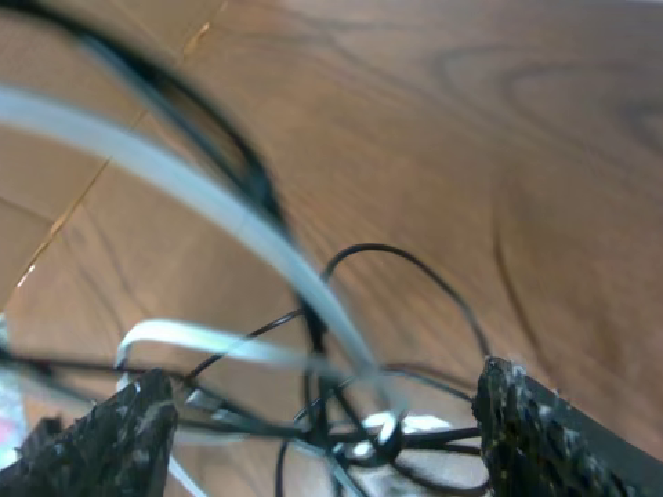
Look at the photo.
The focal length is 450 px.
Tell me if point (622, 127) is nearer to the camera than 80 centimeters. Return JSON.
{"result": true}
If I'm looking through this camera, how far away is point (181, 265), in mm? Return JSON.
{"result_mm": 577}
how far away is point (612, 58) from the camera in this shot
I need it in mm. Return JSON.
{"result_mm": 374}
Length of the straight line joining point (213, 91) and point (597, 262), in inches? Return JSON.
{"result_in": 23.6}
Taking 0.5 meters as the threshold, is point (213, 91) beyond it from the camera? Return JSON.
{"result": true}
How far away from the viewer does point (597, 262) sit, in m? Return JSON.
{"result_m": 0.322}
